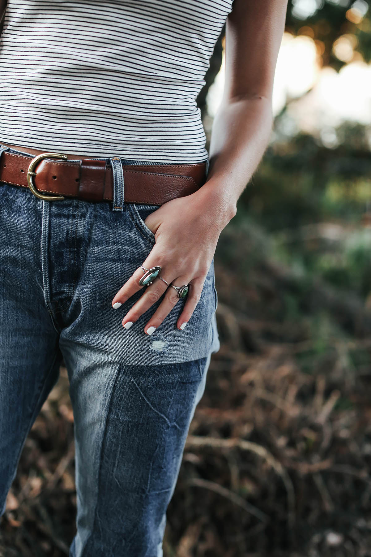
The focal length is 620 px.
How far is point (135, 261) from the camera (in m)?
0.66
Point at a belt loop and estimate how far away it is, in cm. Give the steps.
Pixel: (117, 183)
Edges: (116, 156), (118, 210)
Size in the image = sqrt((118 - 116)**2 + (210 - 156)**2) = 54 px
Actual size ~ 5.6 cm
Distance = focal length * actual size / size in the image = 620 * 5.6 / 54 = 64.3 cm
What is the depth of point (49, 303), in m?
0.67
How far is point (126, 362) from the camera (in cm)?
66.1
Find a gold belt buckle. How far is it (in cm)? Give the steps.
Pixel: (34, 174)
Edges: (39, 198), (45, 153)
Size in the image = sqrt((45 - 39)**2 + (198 - 153)**2) = 45 px
Actual size ~ 4.7 cm
Distance = focal length * actual size / size in the image = 620 * 4.7 / 45 = 64.8 cm
